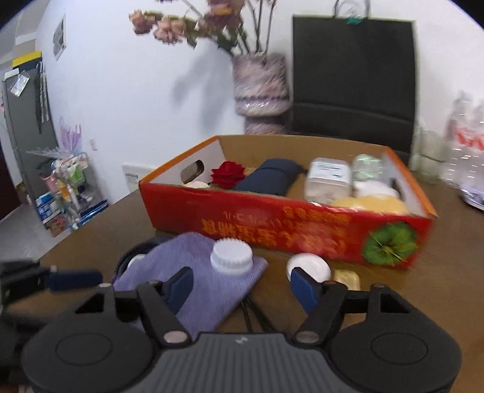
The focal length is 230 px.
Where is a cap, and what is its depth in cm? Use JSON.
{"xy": [231, 255], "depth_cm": 19.9}
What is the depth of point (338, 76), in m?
0.325
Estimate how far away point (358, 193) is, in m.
0.245
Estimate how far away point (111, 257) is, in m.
0.244
